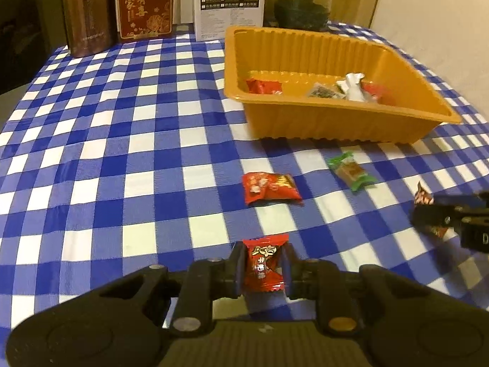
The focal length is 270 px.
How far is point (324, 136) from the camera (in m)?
0.273
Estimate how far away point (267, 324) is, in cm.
6.1
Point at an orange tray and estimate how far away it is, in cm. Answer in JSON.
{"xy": [343, 125], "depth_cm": 25.7}
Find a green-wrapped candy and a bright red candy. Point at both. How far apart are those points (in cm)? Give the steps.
Green-wrapped candy: at (350, 171), depth ≈ 23.6 cm
Bright red candy: at (264, 261), depth ≈ 14.3 cm
Difference across the image ≈ 9.6 cm
Depth difference = 23.6 − 14.3 = 9.3 cm
Total distance = √(difference across the image² + depth difference²) = √(9.6² + 9.3²) = 13.4 cm
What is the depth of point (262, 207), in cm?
21.7
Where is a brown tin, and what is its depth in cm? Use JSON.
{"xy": [87, 19], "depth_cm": 32.9}
